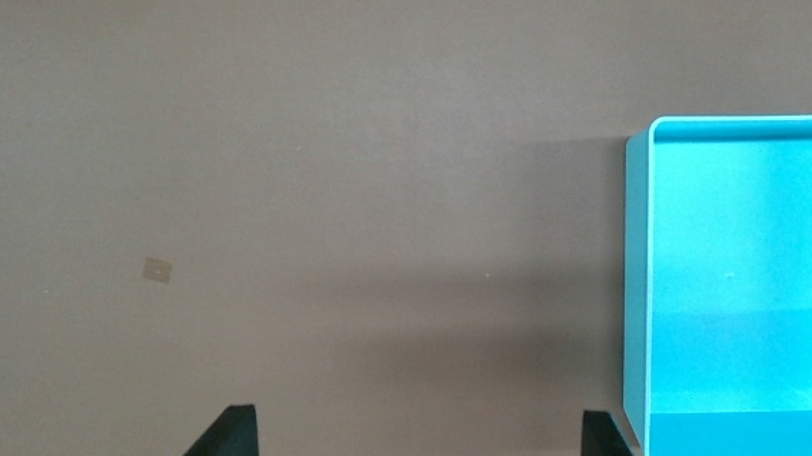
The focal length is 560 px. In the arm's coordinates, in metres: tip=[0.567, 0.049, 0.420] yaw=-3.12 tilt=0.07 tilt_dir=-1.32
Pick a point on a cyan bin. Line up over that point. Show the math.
Cyan bin: pixel (636, 306)
Where the gripper would land: (453, 259)
Error right in the image ≈ 0.174 m
Error up in the image ≈ -0.040 m
Image right, in the arm's axes = (cos(yaw), sin(yaw)) = (cos(-3.12), sin(-3.12)) = (-1.000, -0.022)
Image up, in the arm's axes = (-sin(yaw), cos(yaw)) = (0.022, -1.000)
Move = error right × image right + error up × image up = 0.174 × (-1.000, -0.022) + (-0.040) × (0.022, -1.000) = (-0.175, 0.036) m
Goal = tip + move = (0.567, 0.049) + (-0.175, 0.036) = (0.392, 0.085) m
Length of the move = √((-0.175)² + 0.036²) = 0.179 m
Lined up to begin with (within 0.02 m)? 0.179 ≥ 0.02, so no
